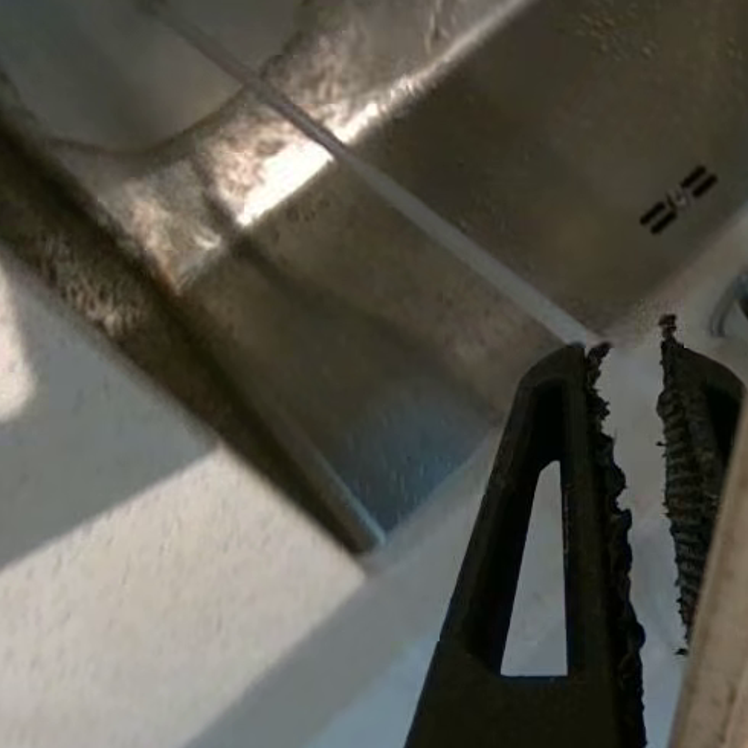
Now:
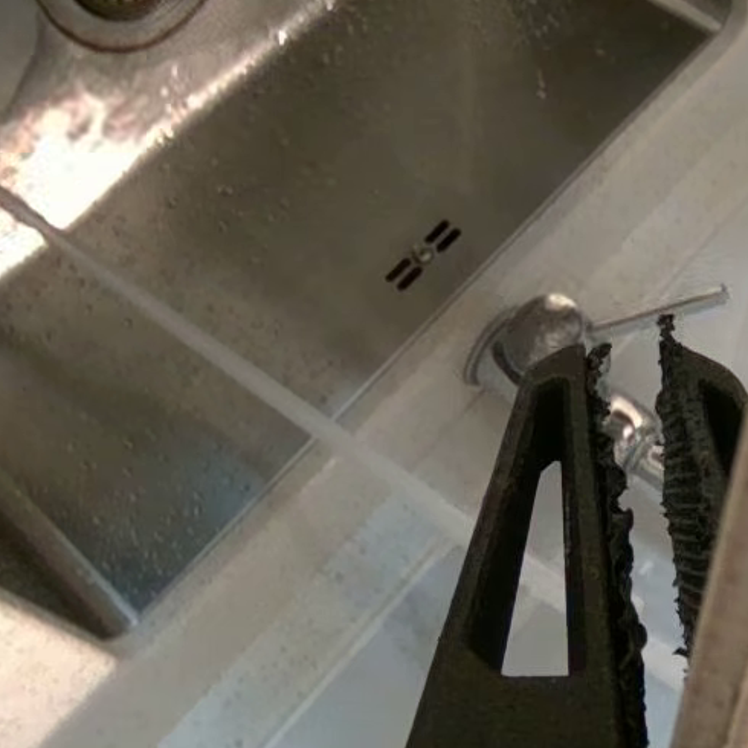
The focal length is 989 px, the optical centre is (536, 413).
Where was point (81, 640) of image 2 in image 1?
[337, 551]
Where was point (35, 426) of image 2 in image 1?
[298, 349]
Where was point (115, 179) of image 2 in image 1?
[381, 117]
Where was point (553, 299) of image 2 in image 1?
out of view
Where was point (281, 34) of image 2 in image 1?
out of view
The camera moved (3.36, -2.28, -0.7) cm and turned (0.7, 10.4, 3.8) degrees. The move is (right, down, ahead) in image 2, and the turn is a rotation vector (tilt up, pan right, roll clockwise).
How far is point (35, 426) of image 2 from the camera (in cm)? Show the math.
Same point in image 1: (298, 349)
Lens distortion: small
With the camera's turn undone = (298, 349) rotated by (-0.7, -10.4, -3.8) degrees = (94, 381)
Parallax in x = 94 − 35 = 59 px
Pixels from centre = 94 − 536 = -442 px
Depth = (focal length × move right − pixels from centre × move ahead) / parallax = (989 × 3.36 − (-442) × (-0.7)) / 59 = (3323.04 − 309.4) / 59 = 3013.64 / 59 = 51.1 cm
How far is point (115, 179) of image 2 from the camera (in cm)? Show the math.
Same point in image 1: (381, 117)
Lens distortion: small
With the camera's turn undone = (381, 117) rotated by (-0.7, -10.4, -3.8) degrees = (170, 134)
Parallax in x = 170 − 115 = 55 px
Pixels from centre = 170 − 536 = -366 px
Depth = (focal length × move right − pixels from centre × move ahead) / parallax = (989 × 3.36 − (-366) × (-0.7)) / 55 = (3323.04 − 256.2) / 55 = 3066.84 / 55 = 55.8 cm
